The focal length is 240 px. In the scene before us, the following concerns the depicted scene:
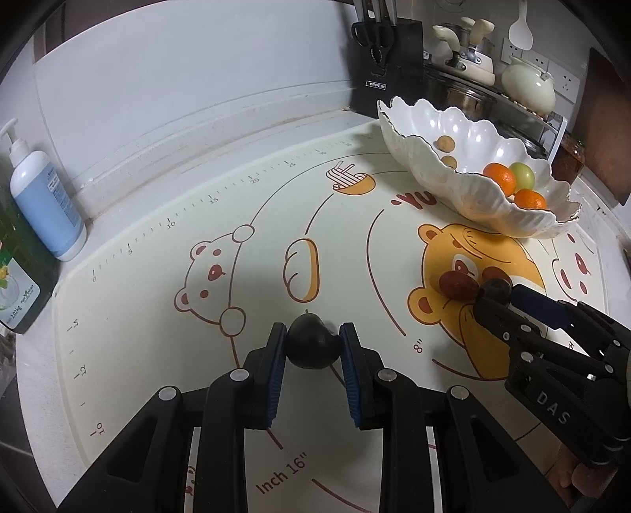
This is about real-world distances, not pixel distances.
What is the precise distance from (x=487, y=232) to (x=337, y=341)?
0.207m

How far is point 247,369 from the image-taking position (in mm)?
83

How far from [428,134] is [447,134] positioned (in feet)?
0.124

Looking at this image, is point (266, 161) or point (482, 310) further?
point (266, 161)

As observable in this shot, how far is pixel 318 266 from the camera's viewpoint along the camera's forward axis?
0.567 ft

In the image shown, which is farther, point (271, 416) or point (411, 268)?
point (411, 268)

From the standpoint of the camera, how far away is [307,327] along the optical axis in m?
0.108

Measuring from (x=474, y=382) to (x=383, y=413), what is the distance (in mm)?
101

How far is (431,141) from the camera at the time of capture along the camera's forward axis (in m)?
0.296

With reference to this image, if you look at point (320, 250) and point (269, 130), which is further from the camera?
point (269, 130)

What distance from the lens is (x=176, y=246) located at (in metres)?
0.185

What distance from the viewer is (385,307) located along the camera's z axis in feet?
0.502

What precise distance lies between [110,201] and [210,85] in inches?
8.12

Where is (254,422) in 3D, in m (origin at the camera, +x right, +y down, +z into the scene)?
(-0.018, 0.048, 0.063)

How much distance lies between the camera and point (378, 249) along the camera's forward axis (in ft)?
0.602

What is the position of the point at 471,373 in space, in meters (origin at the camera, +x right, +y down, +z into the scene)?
(0.102, 0.068, 0.121)

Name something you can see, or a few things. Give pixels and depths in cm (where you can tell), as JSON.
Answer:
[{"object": "printed mat", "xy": [158, 253], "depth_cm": 18.0}, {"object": "dark plum", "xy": [312, 346], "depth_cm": 10.4}, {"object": "blue pump bottle", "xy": [46, 199]}]

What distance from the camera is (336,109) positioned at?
1.340 ft
